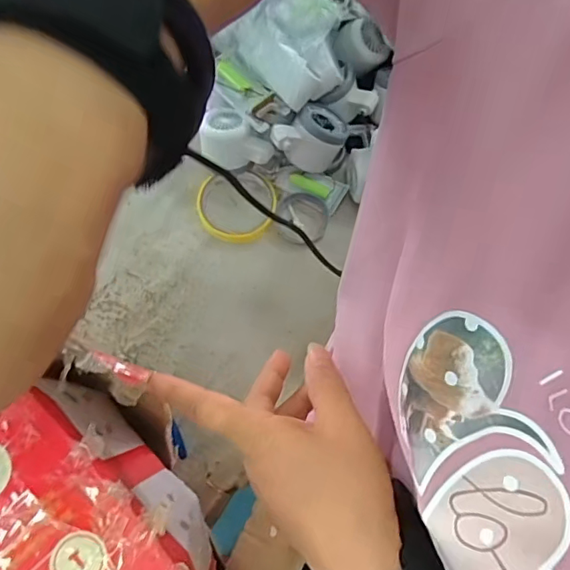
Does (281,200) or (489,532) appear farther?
(281,200)

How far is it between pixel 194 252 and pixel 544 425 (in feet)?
1.460

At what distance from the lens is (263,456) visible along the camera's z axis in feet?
0.835

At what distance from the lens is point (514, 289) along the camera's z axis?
7.64 inches

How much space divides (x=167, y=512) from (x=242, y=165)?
0.389m

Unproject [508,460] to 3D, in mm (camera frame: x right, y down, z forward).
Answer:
(81, 64, 189)

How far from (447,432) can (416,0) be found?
165 mm

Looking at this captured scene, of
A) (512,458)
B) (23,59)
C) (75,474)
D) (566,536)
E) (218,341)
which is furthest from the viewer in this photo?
(218,341)

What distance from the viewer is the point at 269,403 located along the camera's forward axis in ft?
1.013

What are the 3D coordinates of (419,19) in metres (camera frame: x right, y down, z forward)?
(0.052, -0.103, 0.206)

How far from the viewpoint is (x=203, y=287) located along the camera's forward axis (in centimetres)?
55.9

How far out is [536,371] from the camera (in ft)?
0.600

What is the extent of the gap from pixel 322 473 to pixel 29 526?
14.4 cm

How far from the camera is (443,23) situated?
0.197 meters

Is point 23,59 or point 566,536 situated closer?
point 23,59

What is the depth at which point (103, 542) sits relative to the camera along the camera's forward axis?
0.812 feet

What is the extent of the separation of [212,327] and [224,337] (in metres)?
0.017

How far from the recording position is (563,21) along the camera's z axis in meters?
0.162

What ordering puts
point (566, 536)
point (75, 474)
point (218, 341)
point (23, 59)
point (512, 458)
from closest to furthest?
point (23, 59) < point (566, 536) < point (512, 458) < point (75, 474) < point (218, 341)

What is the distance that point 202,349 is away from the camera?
21.53 inches

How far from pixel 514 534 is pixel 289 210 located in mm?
453

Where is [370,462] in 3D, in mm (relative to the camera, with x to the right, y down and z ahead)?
(39, 82, 238)

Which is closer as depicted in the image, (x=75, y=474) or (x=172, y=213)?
(x=75, y=474)
